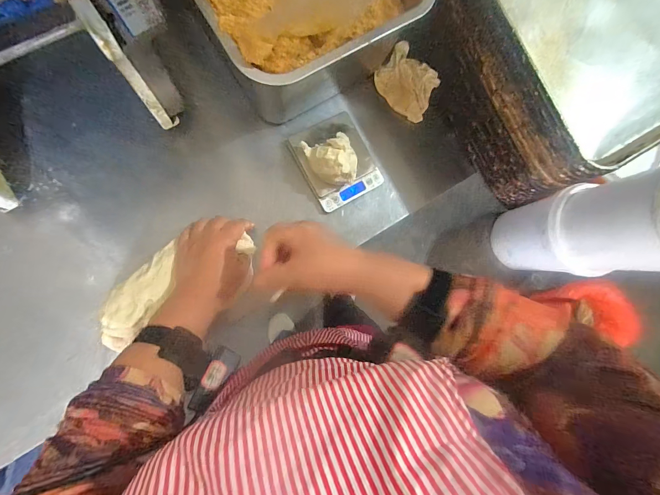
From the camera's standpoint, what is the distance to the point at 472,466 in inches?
6.55

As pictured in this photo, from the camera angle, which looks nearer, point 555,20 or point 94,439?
point 94,439

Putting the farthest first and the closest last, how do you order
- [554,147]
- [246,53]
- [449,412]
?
[554,147], [246,53], [449,412]

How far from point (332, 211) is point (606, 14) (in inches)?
16.73

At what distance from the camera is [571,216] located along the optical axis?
100.4 centimetres

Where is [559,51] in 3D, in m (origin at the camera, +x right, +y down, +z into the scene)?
(0.277, -0.237, 0.391)

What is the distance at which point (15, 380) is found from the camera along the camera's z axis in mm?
432

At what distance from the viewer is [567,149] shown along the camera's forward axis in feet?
1.200

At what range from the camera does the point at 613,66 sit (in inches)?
15.71

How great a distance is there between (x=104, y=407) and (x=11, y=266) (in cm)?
29.8

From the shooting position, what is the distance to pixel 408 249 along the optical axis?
127.3 centimetres

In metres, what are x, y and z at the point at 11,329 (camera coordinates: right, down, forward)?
(-0.423, 0.109, 0.430)

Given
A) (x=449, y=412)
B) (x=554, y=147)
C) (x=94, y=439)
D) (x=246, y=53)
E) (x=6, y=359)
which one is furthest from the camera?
(x=6, y=359)

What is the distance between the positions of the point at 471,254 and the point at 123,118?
4.382ft

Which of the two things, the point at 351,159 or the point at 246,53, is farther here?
the point at 351,159

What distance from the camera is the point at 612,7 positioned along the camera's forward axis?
1.339ft

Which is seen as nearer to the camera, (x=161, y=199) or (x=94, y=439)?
(x=94, y=439)

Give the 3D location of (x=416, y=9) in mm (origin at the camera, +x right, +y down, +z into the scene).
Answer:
(100, -275, 375)

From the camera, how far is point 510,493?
15.1cm

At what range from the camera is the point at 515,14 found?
39.6 centimetres

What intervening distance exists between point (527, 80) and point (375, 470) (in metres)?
0.415

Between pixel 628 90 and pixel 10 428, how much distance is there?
898 millimetres

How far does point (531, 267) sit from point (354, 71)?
1.068 metres
